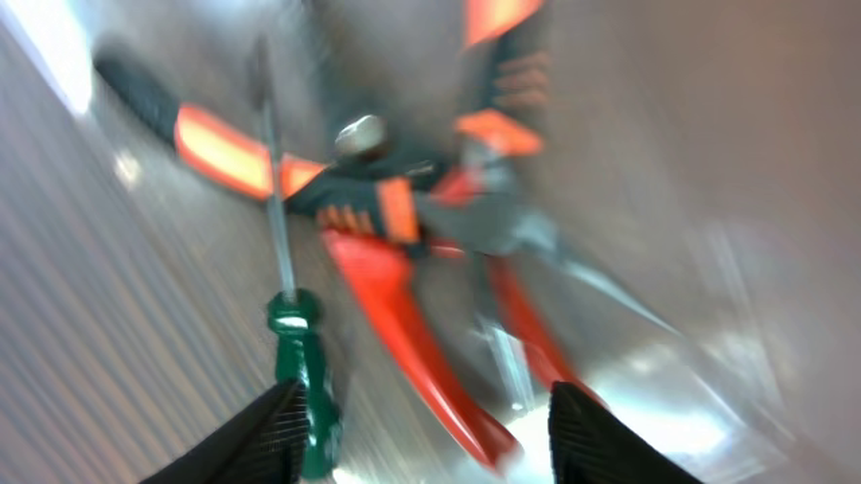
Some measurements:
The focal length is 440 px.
If pixels are streamed from the bottom row upward, does the green-handled screwdriver near (324, 429) arrive before the pliers near (371, 206)?
Answer: Yes
Scanning the photo from top to bottom, do you reach the green-handled screwdriver near (324, 429) before the pliers near (371, 206)?
Answer: No
